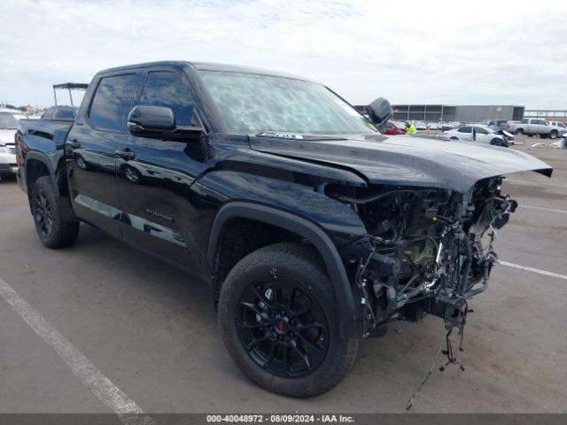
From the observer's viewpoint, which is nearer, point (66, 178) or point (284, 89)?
point (284, 89)

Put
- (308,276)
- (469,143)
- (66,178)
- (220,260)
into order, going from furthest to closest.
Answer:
(66,178), (469,143), (220,260), (308,276)

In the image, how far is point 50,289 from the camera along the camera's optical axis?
4.23m

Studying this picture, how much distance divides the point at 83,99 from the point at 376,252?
3.62 metres

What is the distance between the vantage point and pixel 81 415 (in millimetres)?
2549

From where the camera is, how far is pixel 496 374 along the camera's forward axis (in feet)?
10.0

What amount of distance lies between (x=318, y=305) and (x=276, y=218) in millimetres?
511

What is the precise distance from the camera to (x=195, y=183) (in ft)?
10.00

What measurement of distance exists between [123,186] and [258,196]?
157 cm

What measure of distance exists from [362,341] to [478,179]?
166cm

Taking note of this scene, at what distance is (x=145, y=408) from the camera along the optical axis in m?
2.62

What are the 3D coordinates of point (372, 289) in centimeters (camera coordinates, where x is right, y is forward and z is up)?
(46, 244, -40)

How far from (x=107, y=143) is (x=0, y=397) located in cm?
208

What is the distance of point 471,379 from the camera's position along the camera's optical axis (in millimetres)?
3004

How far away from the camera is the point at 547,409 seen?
2.72 meters

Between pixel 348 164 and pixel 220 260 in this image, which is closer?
pixel 348 164

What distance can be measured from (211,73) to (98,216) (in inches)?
68.0

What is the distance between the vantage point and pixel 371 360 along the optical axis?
3191mm

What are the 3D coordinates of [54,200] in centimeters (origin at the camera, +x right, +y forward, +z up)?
(-237, 488, 12)

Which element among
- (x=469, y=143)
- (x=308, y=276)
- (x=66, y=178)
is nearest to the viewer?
(x=308, y=276)

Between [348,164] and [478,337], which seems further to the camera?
[478,337]

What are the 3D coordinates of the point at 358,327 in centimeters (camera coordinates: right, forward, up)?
(38, 236, -58)

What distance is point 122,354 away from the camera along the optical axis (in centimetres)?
316
